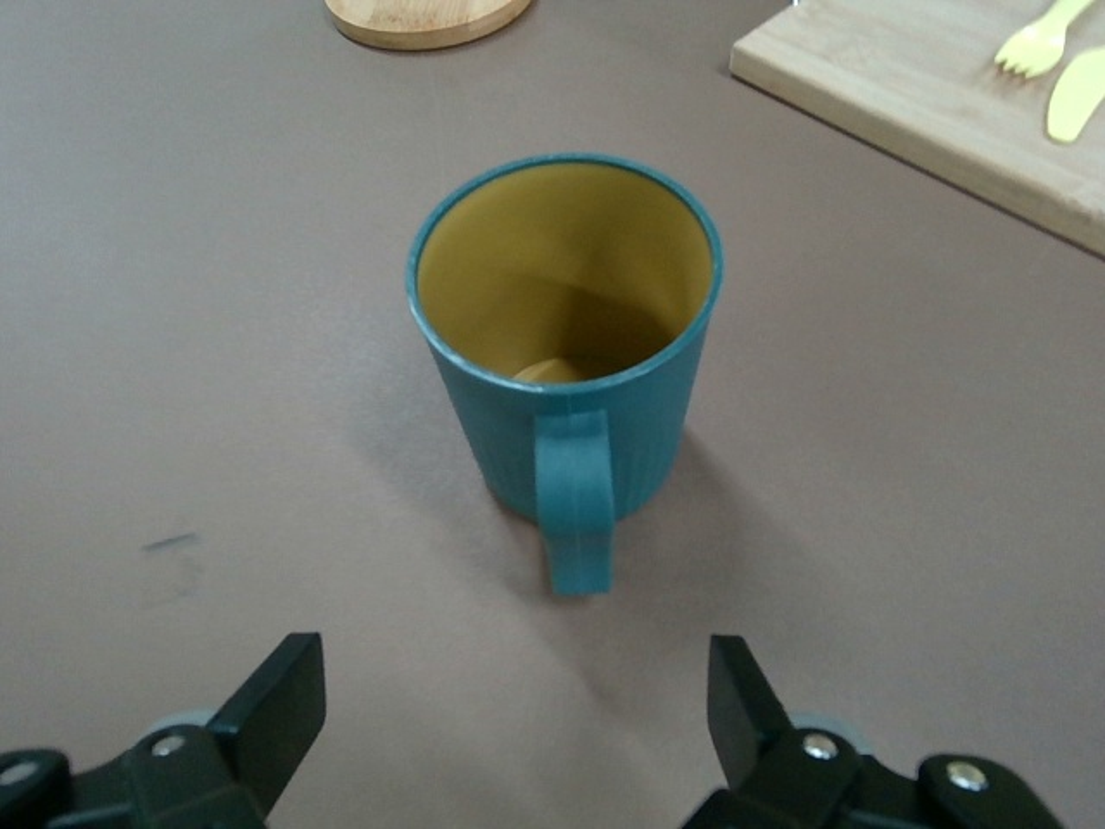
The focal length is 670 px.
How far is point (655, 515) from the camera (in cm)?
23.9
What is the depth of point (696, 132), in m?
0.348
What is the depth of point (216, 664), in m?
0.221
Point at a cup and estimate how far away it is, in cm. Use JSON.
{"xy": [565, 272], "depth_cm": 22.7}
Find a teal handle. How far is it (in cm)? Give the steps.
Pixel: (570, 441)
Edges: (537, 505), (612, 501)
Size in pixels = √((612 − 537)² + (505 − 501)²) = 75 px
Real size ≈ 1.7 cm
Depth = focal length × real size / size in pixels = 670 × 1.7 / 75 = 15.2 cm
